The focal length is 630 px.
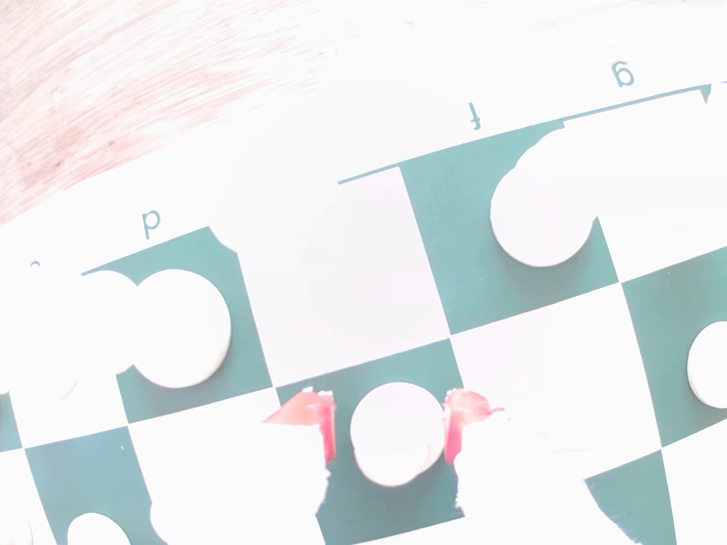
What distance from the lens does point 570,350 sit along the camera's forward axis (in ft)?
0.393

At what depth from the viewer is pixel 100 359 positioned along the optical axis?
0.434 feet

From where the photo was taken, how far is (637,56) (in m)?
0.125

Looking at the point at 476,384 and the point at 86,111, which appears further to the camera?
the point at 86,111

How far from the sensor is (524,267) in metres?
0.123

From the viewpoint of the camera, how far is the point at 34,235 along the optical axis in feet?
0.455

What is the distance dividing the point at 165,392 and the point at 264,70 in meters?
0.076

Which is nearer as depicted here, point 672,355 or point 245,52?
point 672,355

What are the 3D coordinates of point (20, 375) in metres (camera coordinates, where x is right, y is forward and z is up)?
(-0.089, 0.135, -0.026)

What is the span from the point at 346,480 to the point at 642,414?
63mm

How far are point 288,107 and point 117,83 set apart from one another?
0.159 feet

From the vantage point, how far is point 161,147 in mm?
137

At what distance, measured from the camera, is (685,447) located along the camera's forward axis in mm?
114

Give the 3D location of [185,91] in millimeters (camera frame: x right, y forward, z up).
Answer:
(-43, 138, 43)

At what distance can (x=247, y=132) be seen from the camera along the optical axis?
0.440ft

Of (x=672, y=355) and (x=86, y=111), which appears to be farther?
(x=86, y=111)

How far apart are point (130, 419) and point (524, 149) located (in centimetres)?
10.5

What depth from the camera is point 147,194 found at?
0.445 feet

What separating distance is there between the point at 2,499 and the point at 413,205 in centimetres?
13.6

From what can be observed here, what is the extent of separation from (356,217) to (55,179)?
0.080 meters

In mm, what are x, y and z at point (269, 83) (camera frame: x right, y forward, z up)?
(-22, 135, 43)
